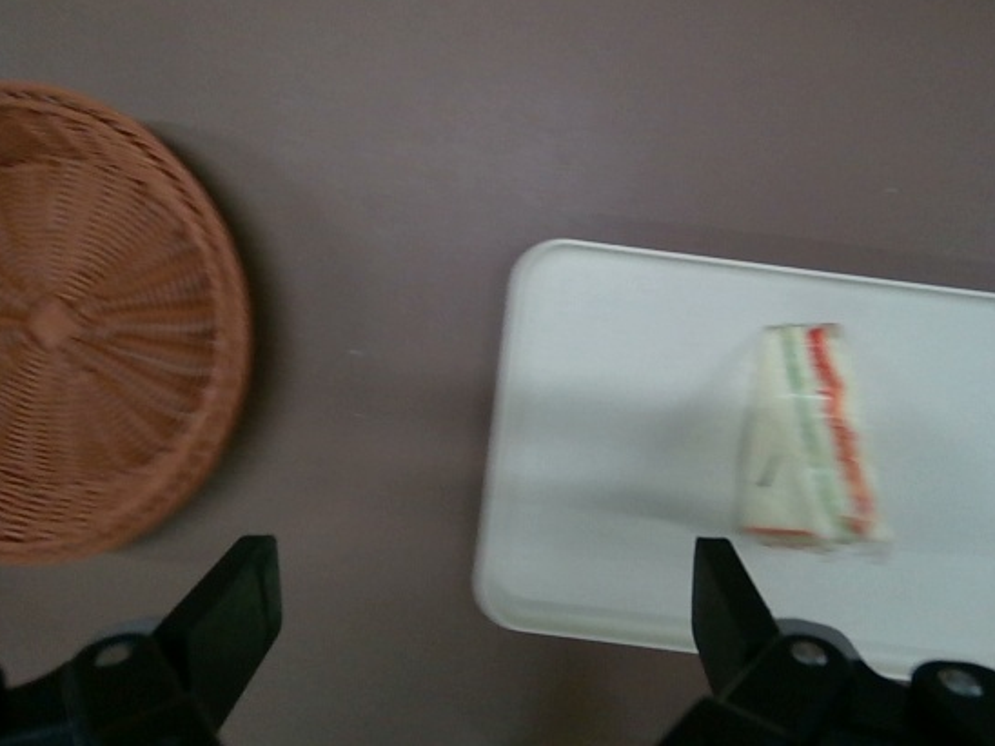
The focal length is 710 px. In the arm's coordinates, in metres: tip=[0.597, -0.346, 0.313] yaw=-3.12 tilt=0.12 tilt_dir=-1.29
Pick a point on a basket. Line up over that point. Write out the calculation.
Basket: pixel (106, 347)
Where the gripper would land: (538, 375)
Gap right in the picture ≈ -0.284 m
Gap up in the picture ≈ 0.023 m
Picture right, in the arm's axes = (cos(yaw), sin(yaw)) = (cos(-3.12), sin(-3.12)) = (-1.000, -0.022)
Picture up, in the arm's axes = (-sin(yaw), cos(yaw)) = (0.022, -1.000)
Move = gap right · picture right + gap up · picture up = -0.284 · (-1.000, -0.022) + 0.023 · (0.022, -1.000) = (0.285, -0.017) m
New position = tip + move = (0.597, -0.346) + (0.285, -0.017) = (0.882, -0.363) m
Length of the move = √(0.285² + (-0.017)²) = 0.286 m
Lined up already (within 0.02 m)? 0.286 ≥ 0.02, so no
